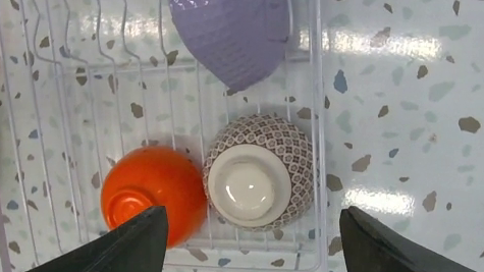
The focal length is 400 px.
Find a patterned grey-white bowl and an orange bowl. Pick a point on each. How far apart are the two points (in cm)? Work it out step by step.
Patterned grey-white bowl: at (269, 131), depth ≈ 35.2 cm
Orange bowl: at (153, 176), depth ≈ 37.5 cm
Difference across the image ≈ 11.5 cm
Depth difference = 37.5 - 35.2 = 2.3 cm
Total distance = sqrt(difference across the image^2 + depth difference^2) = sqrt(11.5^2 + 2.3^2) = 11.7 cm
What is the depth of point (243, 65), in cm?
30.0
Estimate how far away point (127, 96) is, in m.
0.440
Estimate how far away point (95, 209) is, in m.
0.477
